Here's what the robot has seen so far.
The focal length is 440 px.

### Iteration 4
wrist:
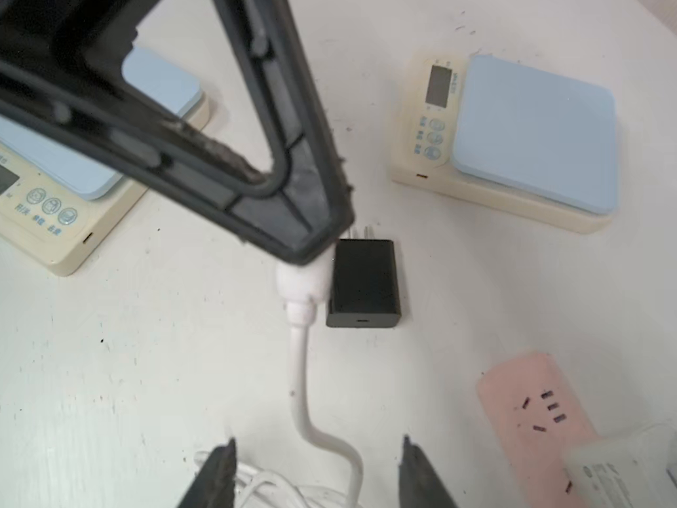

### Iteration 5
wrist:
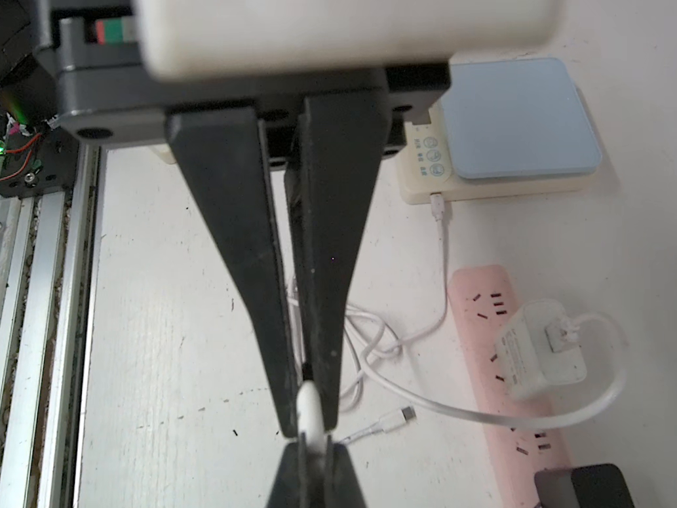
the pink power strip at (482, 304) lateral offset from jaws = right by 12.4 cm
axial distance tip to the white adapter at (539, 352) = 13.4 cm

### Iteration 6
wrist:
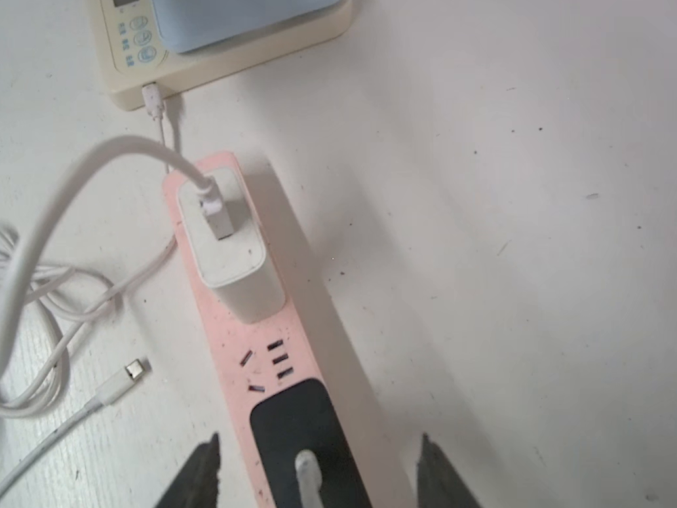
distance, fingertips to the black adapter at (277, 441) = 5.3 cm
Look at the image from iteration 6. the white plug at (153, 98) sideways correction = left by 10.4 cm
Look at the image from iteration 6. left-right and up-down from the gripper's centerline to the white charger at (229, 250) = left by 3.2 cm, up by 0.5 cm

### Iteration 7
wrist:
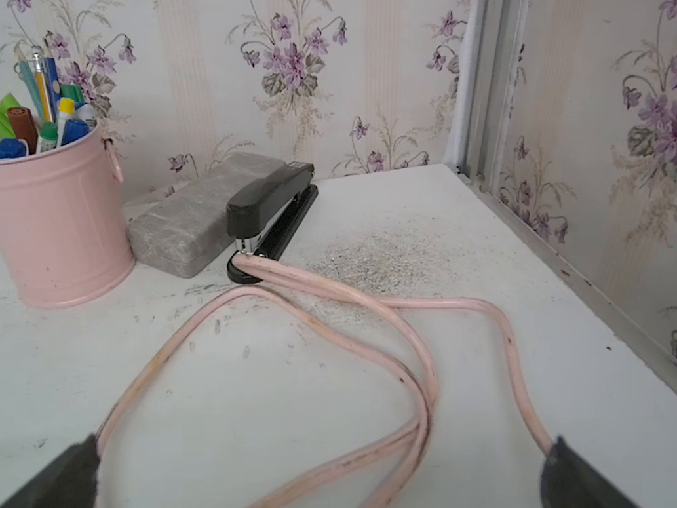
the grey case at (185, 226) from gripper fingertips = 28.7 cm
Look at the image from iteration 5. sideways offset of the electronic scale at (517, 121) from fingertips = right by 18.3 cm
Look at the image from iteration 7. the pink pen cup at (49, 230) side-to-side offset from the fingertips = left by 18.7 cm
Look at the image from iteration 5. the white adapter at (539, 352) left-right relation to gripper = right
